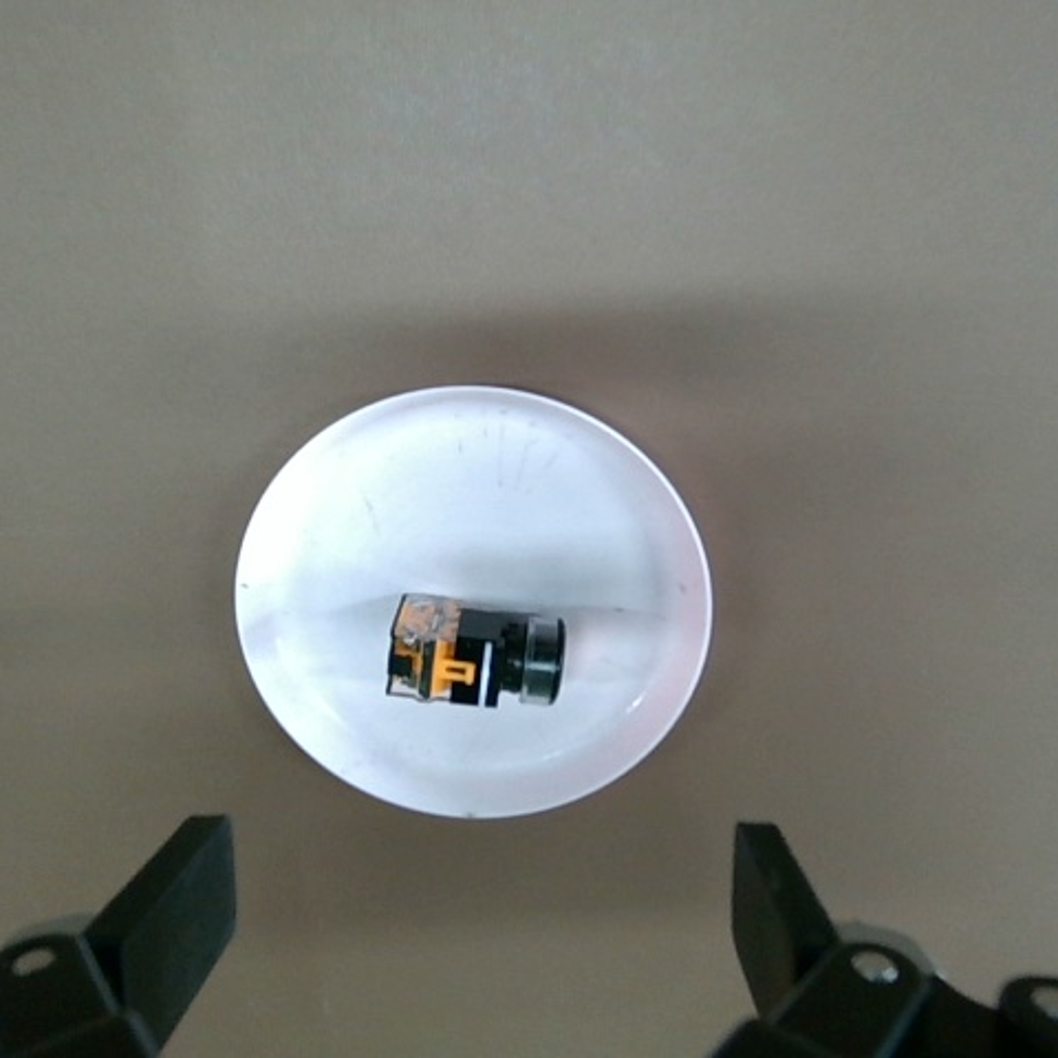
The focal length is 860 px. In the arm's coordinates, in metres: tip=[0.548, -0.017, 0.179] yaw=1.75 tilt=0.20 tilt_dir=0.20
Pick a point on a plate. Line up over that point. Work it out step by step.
Plate: pixel (490, 497)
Spot straight below the gripper: (512, 539)
Error right in the picture ≈ -0.008 m
Error up in the picture ≈ 0.018 m
Picture right, in the arm's axes = (cos(yaw), sin(yaw)) = (cos(1.75), sin(1.75)) = (-0.178, 0.984)
Picture up, in the arm's axes = (-sin(yaw), cos(yaw)) = (-0.984, -0.178)
Move = error right * picture right + error up * picture up = -0.008 * (-0.178, 0.984) + 0.018 * (-0.984, -0.178) = (-0.016, -0.011) m
Goal = tip + move = (0.548, -0.017) + (-0.016, -0.011) = (0.532, -0.028) m
Distance to move = sqrt((-0.016)^2 + (-0.011)^2) = 0.019 m
Already lined up (within 0.02 m)? 0.019 < 0.02, so yes
